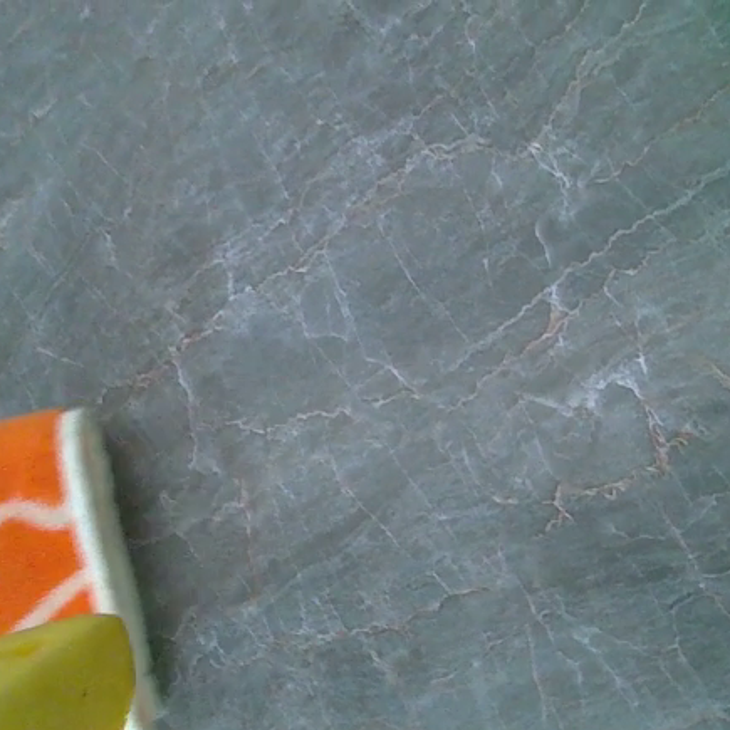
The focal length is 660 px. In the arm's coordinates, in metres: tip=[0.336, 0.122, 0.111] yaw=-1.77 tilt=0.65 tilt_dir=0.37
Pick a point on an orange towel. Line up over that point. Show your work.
Orange towel: at (20, 549)
Where the gripper would land: (591, 551)
Error right in the image ≈ -0.183 m
Error up in the image ≈ -0.005 m
Image right, in the arm's axes = (cos(yaw), sin(yaw)) = (cos(-1.77), sin(-1.77)) = (-0.198, -0.980)
Image up, in the arm's axes = (-sin(yaw), cos(yaw)) = (0.980, -0.198)
Move = error right · image right + error up · image up = -0.183 · (-0.198, -0.980) + (-0.005) · (0.980, -0.198) = (0.031, 0.180) m
Target = tip + move = (0.336, 0.122) + (0.031, 0.180) = (0.367, 0.302) m
Length of the move = √(0.031² + 0.180²) = 0.183 m
Lined up before moving (within 0.02 m)? 0.183 ≥ 0.02, so no
